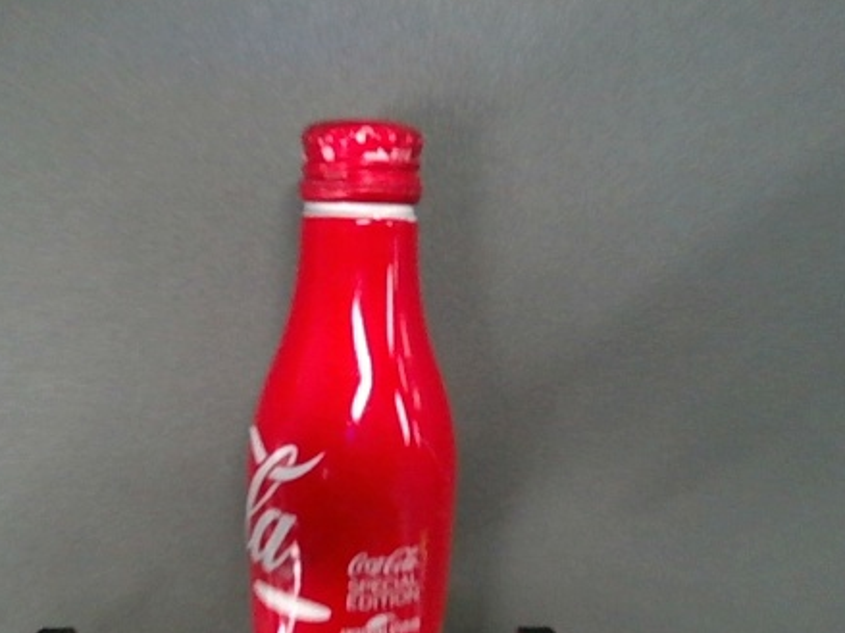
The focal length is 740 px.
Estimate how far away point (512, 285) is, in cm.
20.2
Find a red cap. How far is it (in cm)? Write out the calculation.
Pixel: (362, 164)
Edges: (304, 158), (419, 162)
Size in the image = √((419 - 304)² + (162 - 158)²) = 115 px
True size ≈ 2.5 cm
Depth = focal length · true size / size in the image = 740 · 2.5 / 115 = 16.1 cm
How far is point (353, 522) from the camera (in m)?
0.16
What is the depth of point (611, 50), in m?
0.19
